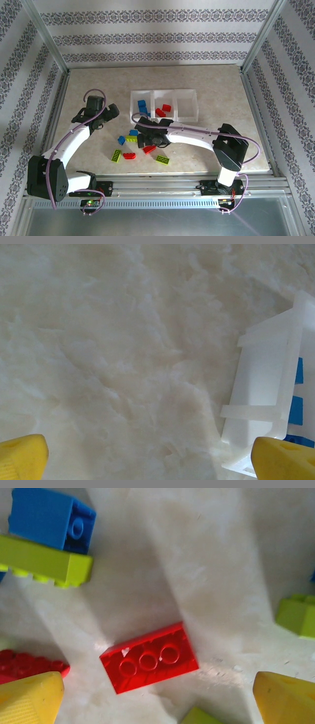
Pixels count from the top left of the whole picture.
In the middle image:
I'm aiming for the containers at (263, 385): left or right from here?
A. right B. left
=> A
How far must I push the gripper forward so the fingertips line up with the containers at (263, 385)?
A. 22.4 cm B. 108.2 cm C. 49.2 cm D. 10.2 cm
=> D
